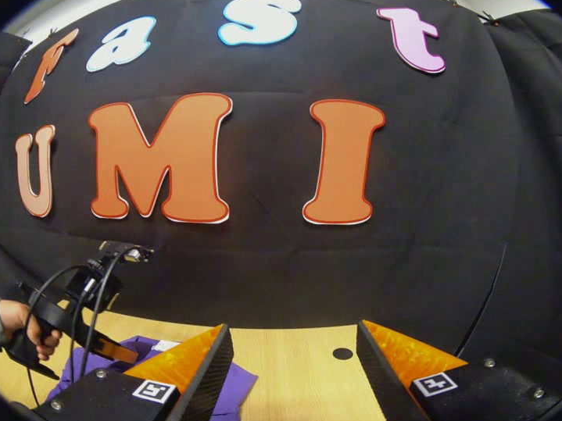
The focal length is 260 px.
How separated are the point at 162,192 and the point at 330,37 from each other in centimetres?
53.7

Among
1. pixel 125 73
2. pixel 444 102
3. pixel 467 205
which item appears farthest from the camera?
pixel 467 205

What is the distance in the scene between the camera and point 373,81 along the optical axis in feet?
1.509

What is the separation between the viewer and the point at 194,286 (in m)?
0.574

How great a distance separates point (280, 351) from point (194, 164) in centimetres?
54.9

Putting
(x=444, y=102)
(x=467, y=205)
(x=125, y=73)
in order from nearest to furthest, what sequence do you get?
1. (x=125, y=73)
2. (x=444, y=102)
3. (x=467, y=205)

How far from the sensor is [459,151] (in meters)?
0.515

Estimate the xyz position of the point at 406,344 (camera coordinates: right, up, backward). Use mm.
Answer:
(63, -76, -97)

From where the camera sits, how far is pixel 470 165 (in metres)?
0.525

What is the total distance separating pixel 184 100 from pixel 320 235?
0.441 metres

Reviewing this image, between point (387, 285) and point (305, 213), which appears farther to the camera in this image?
point (387, 285)

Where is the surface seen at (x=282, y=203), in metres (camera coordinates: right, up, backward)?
(0.003, 0.017, -0.520)

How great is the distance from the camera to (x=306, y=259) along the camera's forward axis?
0.569 meters

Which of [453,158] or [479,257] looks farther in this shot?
[479,257]

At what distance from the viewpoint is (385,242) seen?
0.572m

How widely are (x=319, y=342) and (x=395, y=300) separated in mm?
259

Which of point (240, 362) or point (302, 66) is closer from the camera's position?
point (302, 66)

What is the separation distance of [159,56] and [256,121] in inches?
11.97

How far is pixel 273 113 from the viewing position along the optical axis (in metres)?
0.463

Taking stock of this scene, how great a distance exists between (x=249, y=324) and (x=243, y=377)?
8.56 inches

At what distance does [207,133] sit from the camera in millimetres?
455

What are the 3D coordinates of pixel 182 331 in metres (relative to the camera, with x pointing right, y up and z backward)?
(-0.282, -0.386, -0.594)

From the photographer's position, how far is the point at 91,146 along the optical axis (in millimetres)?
434
